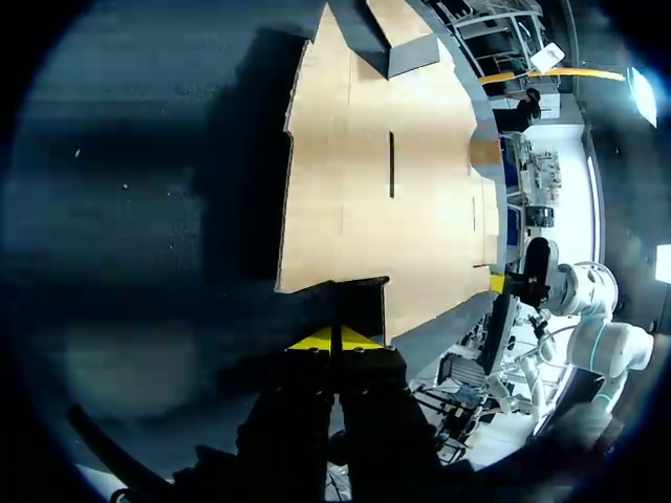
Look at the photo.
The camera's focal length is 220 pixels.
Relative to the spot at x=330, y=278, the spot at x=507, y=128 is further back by 208.6 centimetres.
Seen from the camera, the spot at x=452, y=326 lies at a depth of 22.5 centimetres.
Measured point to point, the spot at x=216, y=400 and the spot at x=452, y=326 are 24.7 centimetres apart.
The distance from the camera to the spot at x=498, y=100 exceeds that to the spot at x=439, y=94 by 216.5 centimetres.
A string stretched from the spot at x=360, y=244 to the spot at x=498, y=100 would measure 427.3 centimetres.
